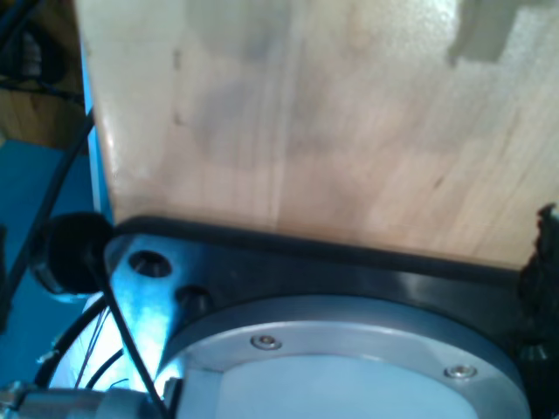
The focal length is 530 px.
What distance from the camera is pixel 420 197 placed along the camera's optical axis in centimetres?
12.7

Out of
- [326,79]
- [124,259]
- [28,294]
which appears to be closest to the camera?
[326,79]

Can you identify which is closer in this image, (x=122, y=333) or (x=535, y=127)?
(x=535, y=127)

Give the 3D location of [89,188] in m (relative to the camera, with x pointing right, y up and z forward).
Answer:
(-0.474, 0.063, 1.349)

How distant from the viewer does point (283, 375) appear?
142mm

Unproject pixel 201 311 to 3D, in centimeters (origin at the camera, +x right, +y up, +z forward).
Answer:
(-2.3, -2.9, 15.8)

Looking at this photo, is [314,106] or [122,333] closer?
[314,106]

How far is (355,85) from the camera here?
0.353ft

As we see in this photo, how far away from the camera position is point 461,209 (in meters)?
0.128

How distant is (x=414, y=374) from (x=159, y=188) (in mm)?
84

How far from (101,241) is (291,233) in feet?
0.191

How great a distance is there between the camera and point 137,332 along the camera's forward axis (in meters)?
0.174

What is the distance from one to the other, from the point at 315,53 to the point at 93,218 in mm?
90

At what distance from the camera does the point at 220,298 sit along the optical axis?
0.513ft

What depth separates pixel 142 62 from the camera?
0.109 m

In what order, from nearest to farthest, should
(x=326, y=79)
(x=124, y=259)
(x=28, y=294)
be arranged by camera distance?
(x=326, y=79), (x=124, y=259), (x=28, y=294)

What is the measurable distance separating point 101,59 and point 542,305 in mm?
113

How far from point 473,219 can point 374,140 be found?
0.112 ft

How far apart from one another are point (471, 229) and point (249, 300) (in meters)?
0.060

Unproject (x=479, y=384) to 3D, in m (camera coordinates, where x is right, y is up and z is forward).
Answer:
(0.057, -0.048, 0.151)

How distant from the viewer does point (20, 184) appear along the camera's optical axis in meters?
1.312

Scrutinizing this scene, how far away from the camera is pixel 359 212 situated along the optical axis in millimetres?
132

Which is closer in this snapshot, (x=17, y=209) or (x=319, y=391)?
(x=319, y=391)
